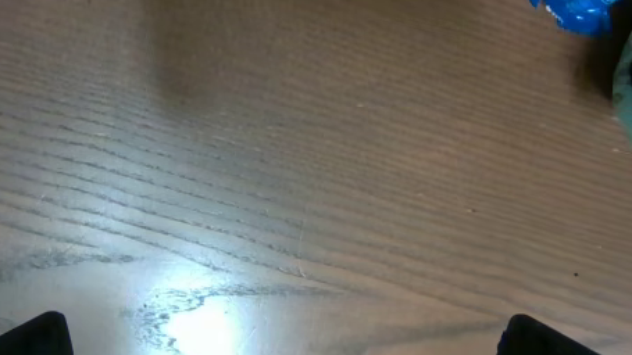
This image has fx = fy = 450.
Q: How far would I have to move to get from pixel x=604, y=161 to pixel x=468, y=60 in a straight line? (Unit: cm)
A: Approximately 10.5 cm
Q: How far is pixel x=311, y=187 from me, looking through this camera? (Unit: cm)
A: Approximately 22.5 cm
Q: Camera distance of pixel x=528, y=53? (Unit: cm)
A: Approximately 23.5 cm
